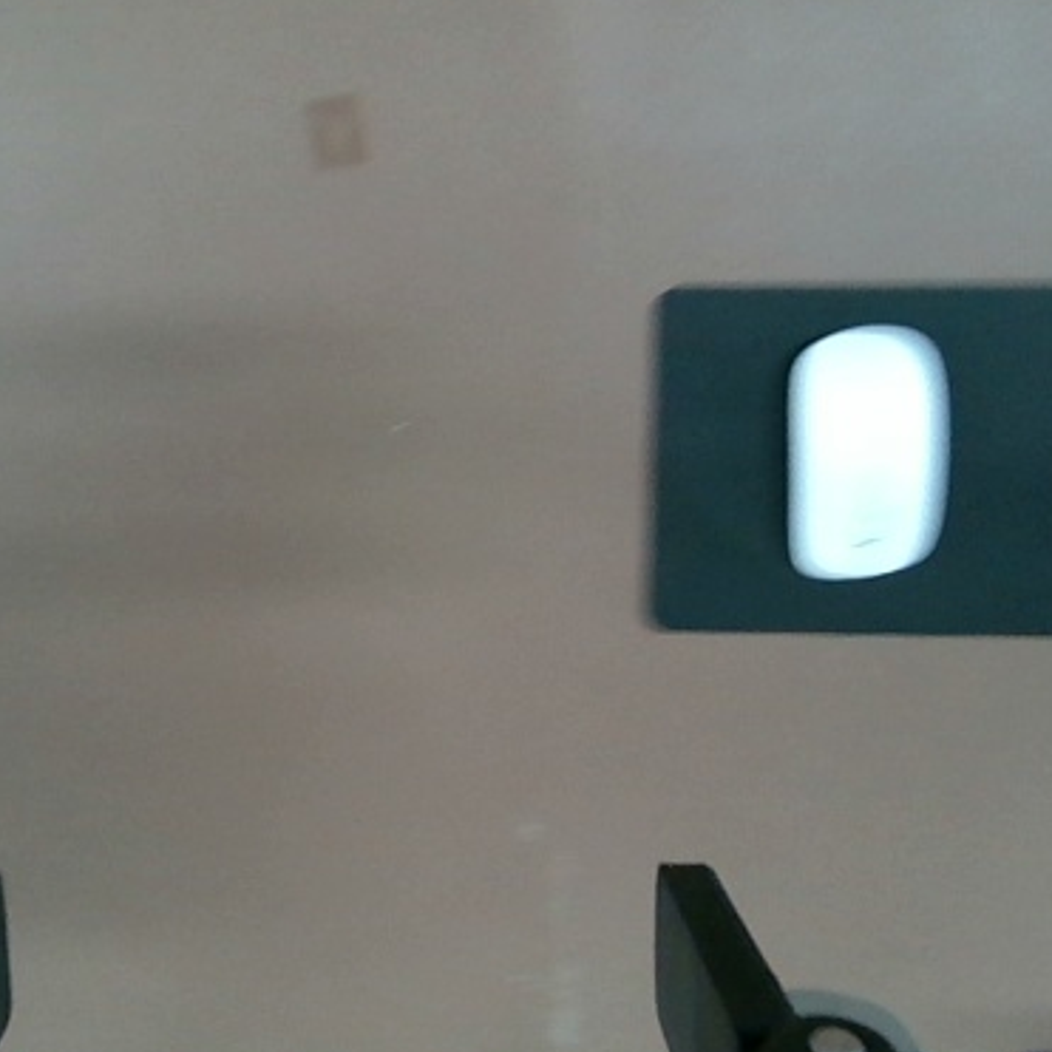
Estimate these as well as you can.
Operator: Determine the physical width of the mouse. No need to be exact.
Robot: Approx. 7 cm
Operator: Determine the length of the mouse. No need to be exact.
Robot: Approx. 11 cm
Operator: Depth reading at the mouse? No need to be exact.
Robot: Approx. 48 cm
